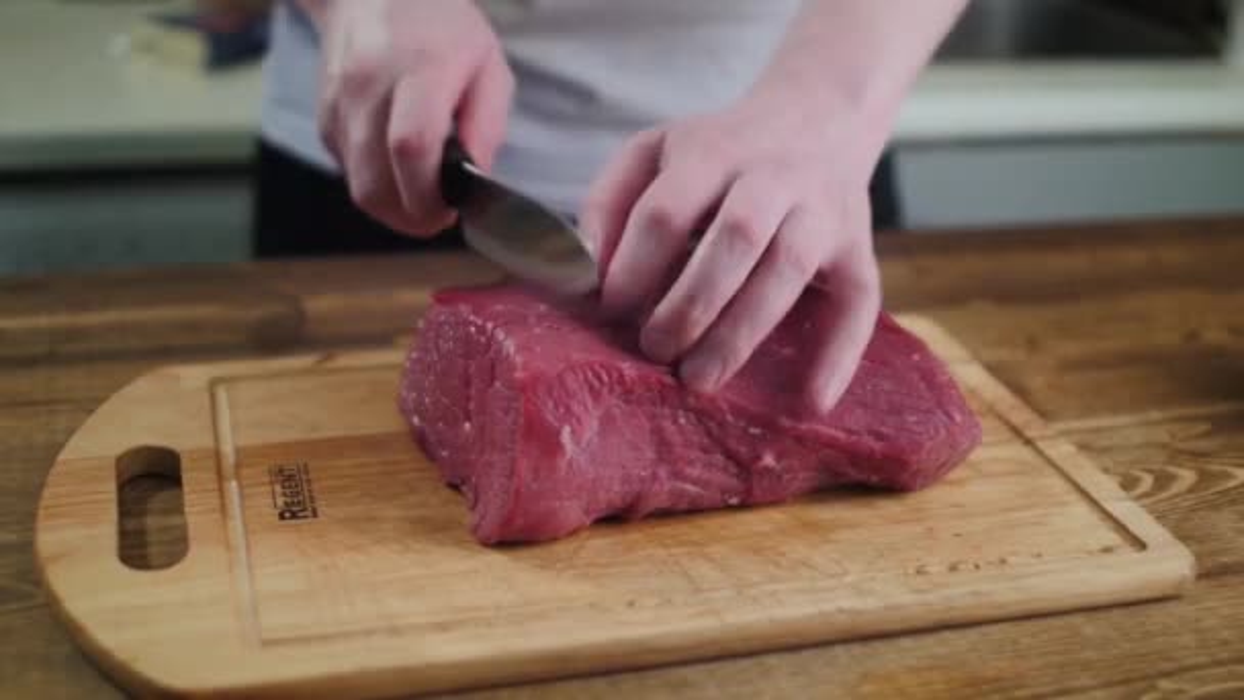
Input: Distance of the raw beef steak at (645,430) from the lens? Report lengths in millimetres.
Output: ~823 millimetres.
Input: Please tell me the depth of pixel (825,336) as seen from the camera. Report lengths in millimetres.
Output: ~827 millimetres.
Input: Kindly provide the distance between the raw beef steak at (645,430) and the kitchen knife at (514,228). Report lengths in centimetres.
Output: ~9.3 centimetres.
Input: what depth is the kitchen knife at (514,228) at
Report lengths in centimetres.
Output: ~82.7 centimetres.
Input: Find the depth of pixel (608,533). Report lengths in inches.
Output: ~31.9 inches.
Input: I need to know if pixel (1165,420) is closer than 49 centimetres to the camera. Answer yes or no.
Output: No.
